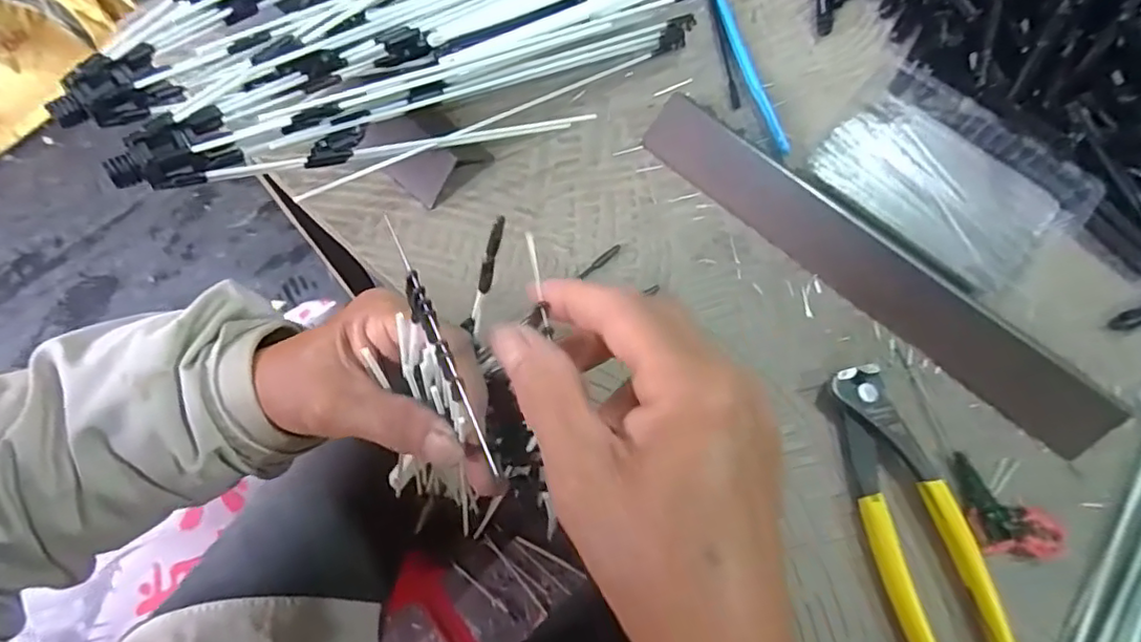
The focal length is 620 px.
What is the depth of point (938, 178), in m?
0.347
